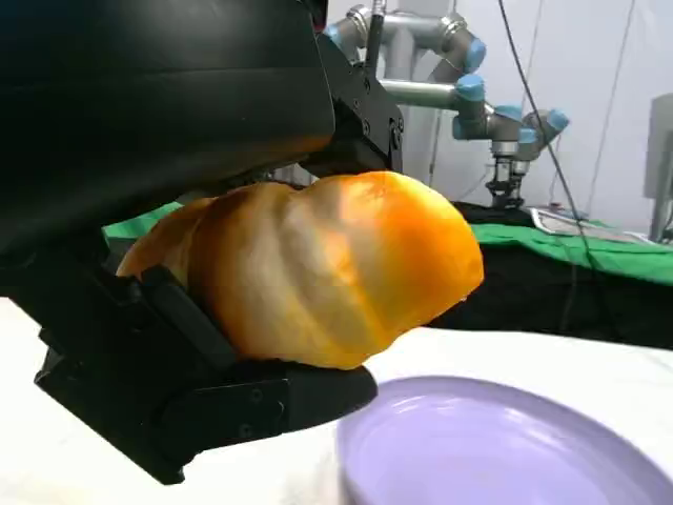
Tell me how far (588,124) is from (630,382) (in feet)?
5.655

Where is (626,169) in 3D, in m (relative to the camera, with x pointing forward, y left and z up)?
(1.792, -1.242, 0.370)

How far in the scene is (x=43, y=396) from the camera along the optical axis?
30.9 cm

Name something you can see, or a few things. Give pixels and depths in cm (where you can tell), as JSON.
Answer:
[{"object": "roll", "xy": [326, 268]}, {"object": "plate", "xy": [494, 447], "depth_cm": 29.0}]

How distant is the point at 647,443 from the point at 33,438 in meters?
0.443

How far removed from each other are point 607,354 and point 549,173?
4.876ft

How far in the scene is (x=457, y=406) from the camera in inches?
12.98

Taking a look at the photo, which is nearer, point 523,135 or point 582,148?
point 523,135

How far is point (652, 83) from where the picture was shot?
67.61 inches

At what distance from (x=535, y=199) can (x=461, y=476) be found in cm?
176.6

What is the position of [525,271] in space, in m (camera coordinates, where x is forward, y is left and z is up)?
(0.780, -0.345, -0.034)

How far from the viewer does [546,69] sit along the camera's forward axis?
180.0 centimetres

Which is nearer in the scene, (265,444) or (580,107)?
(265,444)

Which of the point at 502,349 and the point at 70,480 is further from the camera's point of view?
the point at 502,349

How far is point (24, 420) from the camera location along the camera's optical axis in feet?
0.916

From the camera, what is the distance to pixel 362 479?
0.240 metres

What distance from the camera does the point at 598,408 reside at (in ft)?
1.211

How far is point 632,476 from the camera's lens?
249mm
